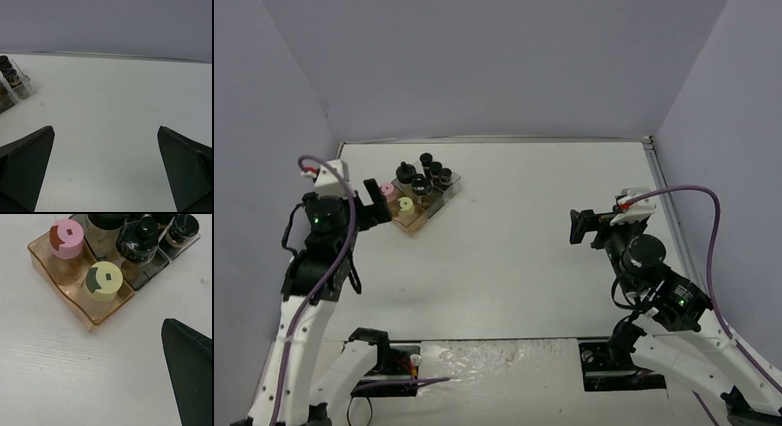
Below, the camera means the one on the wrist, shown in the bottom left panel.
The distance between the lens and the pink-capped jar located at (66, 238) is 0.378 m.
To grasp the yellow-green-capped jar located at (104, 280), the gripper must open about 0.045 m.
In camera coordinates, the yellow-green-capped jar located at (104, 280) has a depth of 0.355 m.
